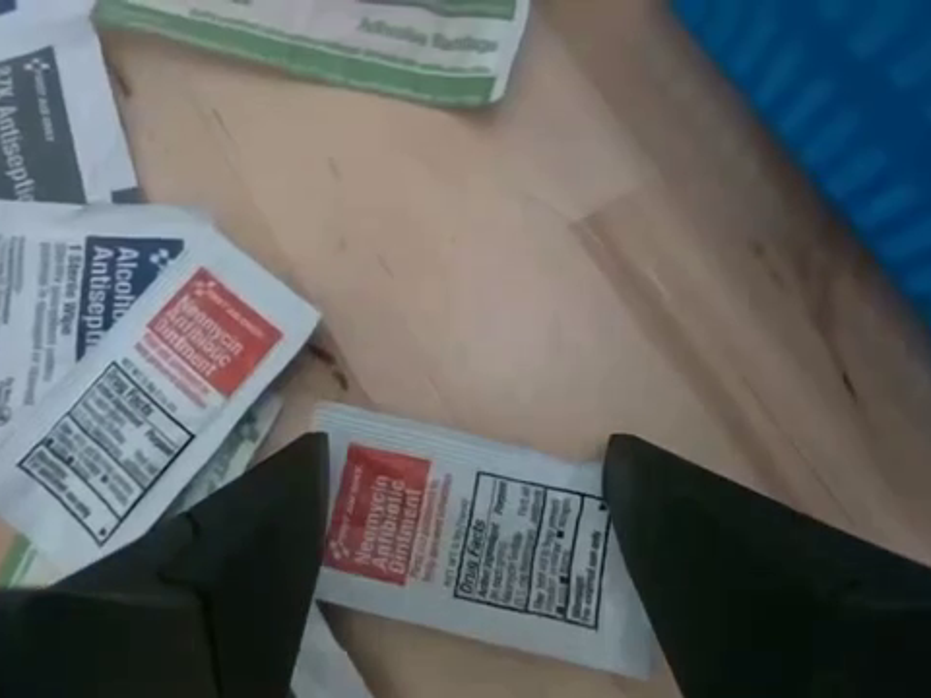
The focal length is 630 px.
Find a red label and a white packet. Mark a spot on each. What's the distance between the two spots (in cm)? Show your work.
Red label: at (377, 512), depth ≈ 9.9 cm
White packet: at (472, 551), depth ≈ 9.8 cm
Gap in the image plane ≈ 1.6 cm
Depth gap = 9.9 - 9.8 = 0.1 cm
Straight-line distance = √(gap in the image plane² + depth gap²) = √(1.6² + 0.1²) = 1.6 cm
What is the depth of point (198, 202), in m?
0.108
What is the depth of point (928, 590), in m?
0.057
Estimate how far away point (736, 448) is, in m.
0.099
